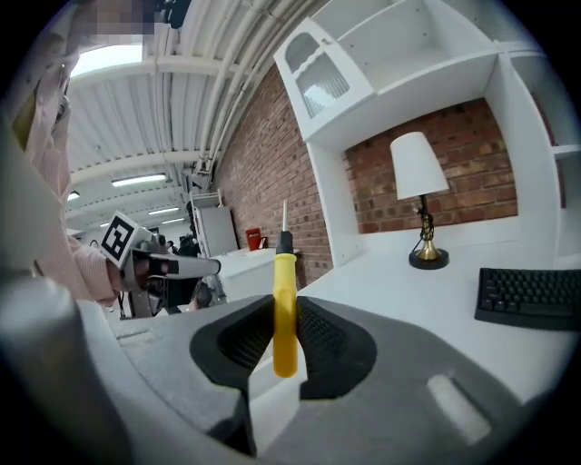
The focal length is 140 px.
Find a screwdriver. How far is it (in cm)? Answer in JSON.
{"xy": [283, 310], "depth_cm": 10.2}
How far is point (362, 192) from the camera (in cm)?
64.5
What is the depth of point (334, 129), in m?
0.42
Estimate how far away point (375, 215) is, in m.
0.62
